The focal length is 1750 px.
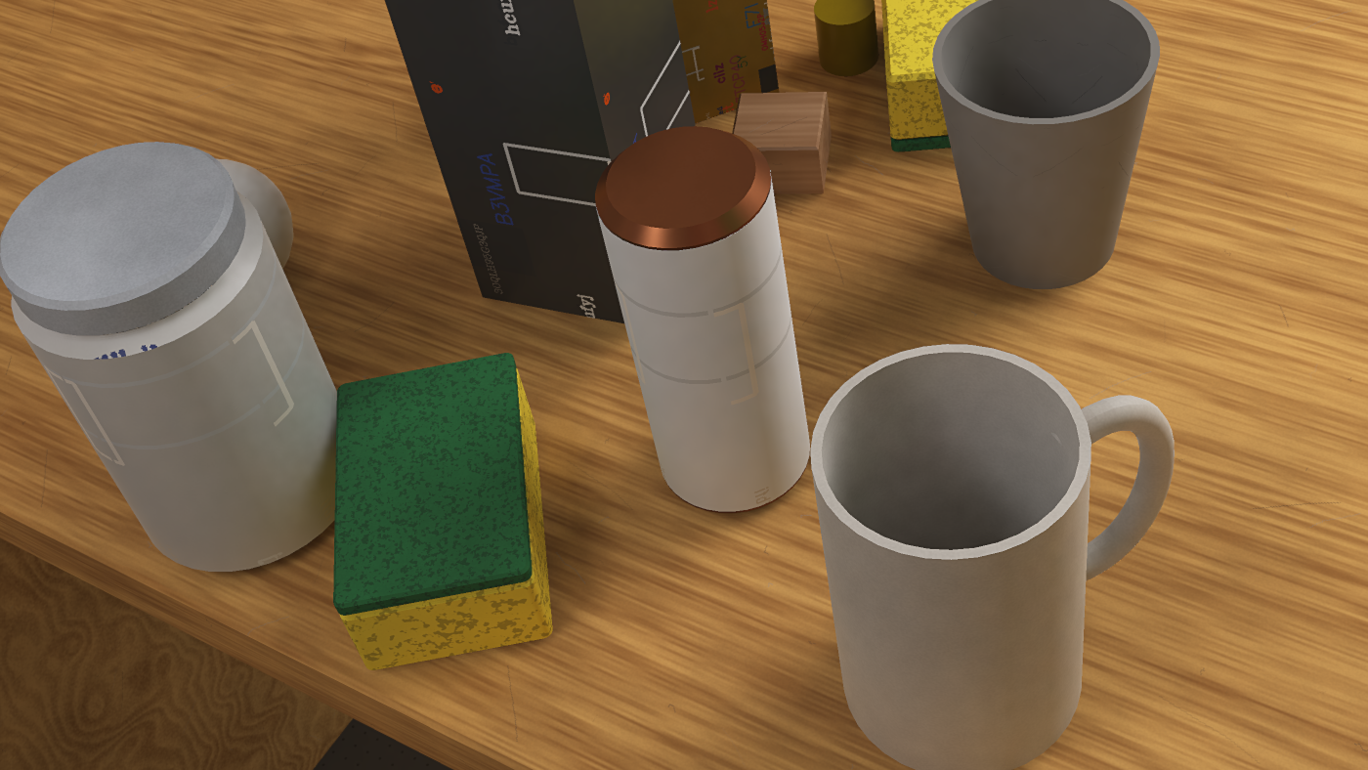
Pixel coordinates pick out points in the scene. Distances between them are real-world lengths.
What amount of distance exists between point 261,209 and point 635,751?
0.271 m

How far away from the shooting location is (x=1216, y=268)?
645mm

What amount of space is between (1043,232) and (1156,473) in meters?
0.137

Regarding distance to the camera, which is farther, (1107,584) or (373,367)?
(373,367)

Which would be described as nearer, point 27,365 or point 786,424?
point 786,424

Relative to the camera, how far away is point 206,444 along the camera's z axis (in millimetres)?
562

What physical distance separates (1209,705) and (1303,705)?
0.027 m

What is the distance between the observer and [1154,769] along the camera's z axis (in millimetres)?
516

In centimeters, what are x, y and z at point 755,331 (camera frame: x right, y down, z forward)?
(2.2, -1.6, 53.8)

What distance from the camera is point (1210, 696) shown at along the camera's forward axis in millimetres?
529

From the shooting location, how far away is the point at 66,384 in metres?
0.546

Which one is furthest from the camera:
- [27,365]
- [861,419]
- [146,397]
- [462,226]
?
[27,365]

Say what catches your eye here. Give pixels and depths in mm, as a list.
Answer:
- jar (178,351): 533 mm
- sponge (439,513): 570 mm

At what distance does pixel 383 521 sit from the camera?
57.1 cm

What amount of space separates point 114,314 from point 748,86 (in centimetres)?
31.2

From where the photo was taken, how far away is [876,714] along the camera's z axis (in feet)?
1.701

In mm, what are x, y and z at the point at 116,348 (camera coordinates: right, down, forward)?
(-171, -11, 528)

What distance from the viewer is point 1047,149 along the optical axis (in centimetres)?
58.7
